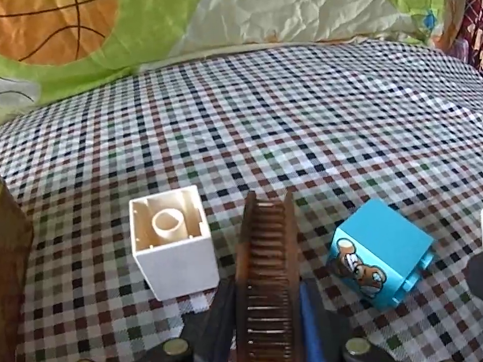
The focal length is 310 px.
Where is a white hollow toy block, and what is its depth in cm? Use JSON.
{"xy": [174, 242], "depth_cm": 11.8}
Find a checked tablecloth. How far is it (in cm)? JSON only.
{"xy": [327, 128], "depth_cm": 24.2}
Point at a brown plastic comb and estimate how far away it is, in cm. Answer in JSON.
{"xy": [267, 295], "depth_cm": 11.8}
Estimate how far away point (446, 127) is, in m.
0.26
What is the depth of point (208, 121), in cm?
24.8
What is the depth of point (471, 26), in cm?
48.7
